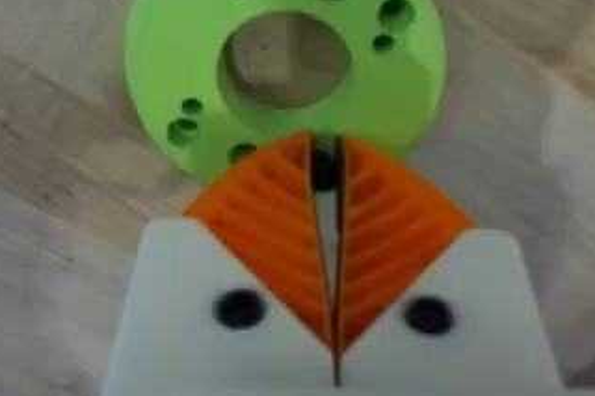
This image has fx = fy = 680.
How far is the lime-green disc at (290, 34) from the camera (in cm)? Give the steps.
True span ≈ 8.5 cm
Edges: (125, 57), (438, 15)
Span in the image = sqrt((438 - 125)^2 + (57 - 15)^2) = 316 px
Depth = focal length * true span / span in the image = 680 * 8.5 / 316 = 18.3 cm
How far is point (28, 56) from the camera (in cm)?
20.4
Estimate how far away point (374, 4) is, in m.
0.178
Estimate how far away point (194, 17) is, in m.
0.179
